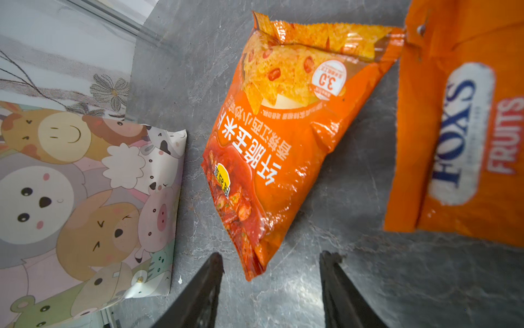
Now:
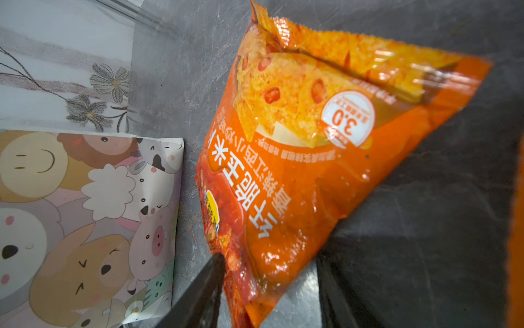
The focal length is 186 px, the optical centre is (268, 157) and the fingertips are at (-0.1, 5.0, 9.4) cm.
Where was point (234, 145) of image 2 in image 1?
[243, 120]
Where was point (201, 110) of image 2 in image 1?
[203, 103]
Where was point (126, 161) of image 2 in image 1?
[138, 143]
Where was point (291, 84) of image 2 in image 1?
[289, 63]
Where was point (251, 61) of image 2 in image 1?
[256, 53]
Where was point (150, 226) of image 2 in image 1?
[157, 201]
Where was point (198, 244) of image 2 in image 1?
[200, 219]
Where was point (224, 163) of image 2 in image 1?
[233, 138]
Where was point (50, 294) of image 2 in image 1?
[73, 246]
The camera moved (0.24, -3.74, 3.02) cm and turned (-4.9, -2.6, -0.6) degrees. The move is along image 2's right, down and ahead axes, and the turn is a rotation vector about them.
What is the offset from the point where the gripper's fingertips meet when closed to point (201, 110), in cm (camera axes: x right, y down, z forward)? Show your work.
Same point in image 1: (203, 103)
Lens distortion: small
Without the rotation = (203, 103) rotated by (4.9, 2.6, 0.6) degrees = (211, 86)
Shift in y = 86 - 110 = -24 px
Pixels from centre = 86 - 157 = -71 px
Depth = (focal length * move down - pixels from centre * move ahead) / shift = (186 * (-3.74) - (-71) * 3.02) / (-24) = (-695.64 - (-214.42)) / (-24) = -481.22 / (-24) = 20.1 cm
Right of the camera: about -7.4 cm
Down from the camera: about -4.8 cm
From the fingertips = (right, down, depth) - fingertips = (-7.4, -4.8, 20.1) - (-0.1, 5.0, 9.4) = (-7.3, -9.8, 10.7) cm
If I closed now, would that point be between the fingertips? no
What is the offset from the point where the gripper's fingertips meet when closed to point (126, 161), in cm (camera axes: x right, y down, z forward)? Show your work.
Same point in image 1: (138, 143)
Lens distortion: small
Without the rotation = (138, 143) rotated by (4.9, 2.6, 0.6) degrees = (149, 126)
Shift in y = 126 - 161 = -35 px
Pixels from centre = 126 - 157 = -31 px
Depth = (focal length * move down - pixels from centre * move ahead) / shift = (186 * (-3.74) - (-31) * 3.02) / (-35) = (-695.64 - (-93.62)) / (-35) = -602.02 / (-35) = 17.2 cm
Right of the camera: about -13.3 cm
Down from the camera: about 0.4 cm
From the fingertips = (right, down, depth) - fingertips = (-13.3, 0.4, 17.2) - (-0.1, 5.0, 9.4) = (-13.2, -4.6, 7.8) cm
If I closed now, would that point be between the fingertips? no
